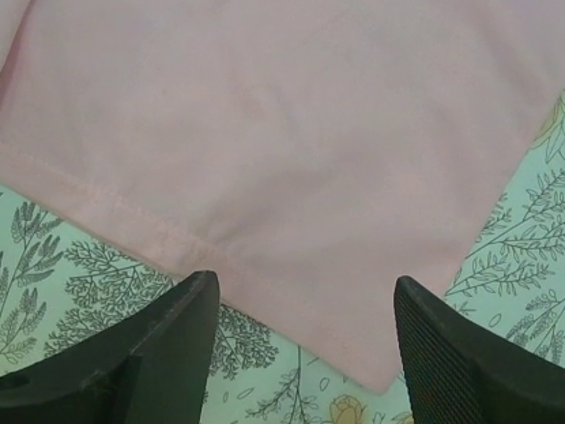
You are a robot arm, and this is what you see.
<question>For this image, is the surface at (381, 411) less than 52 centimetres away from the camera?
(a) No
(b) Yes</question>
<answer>b</answer>
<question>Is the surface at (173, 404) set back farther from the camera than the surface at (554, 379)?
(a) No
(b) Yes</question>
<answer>b</answer>
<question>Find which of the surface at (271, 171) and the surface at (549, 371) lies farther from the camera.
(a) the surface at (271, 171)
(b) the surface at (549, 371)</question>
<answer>a</answer>
